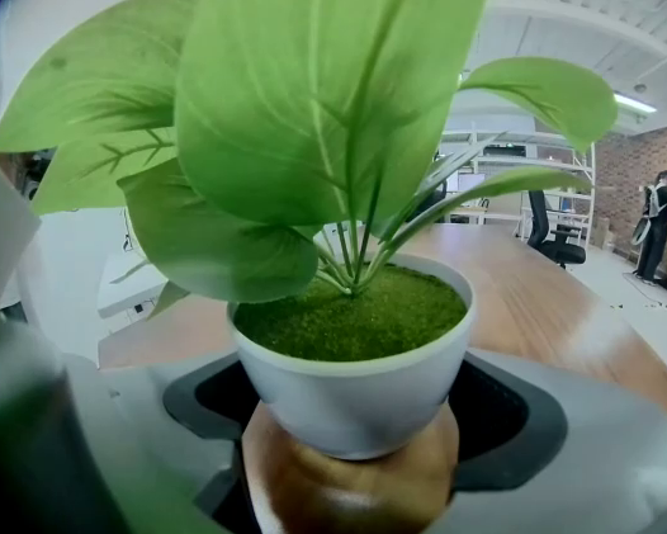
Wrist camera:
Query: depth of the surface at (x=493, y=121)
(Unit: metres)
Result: Looks like 2.348 metres.
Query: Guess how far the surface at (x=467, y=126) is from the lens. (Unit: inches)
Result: It's 106.0 inches away.
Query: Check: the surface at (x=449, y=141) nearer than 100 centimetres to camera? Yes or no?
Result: no
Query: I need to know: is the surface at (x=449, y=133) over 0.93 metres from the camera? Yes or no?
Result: yes
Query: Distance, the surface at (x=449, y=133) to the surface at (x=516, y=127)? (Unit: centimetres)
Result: roughly 189.5 centimetres
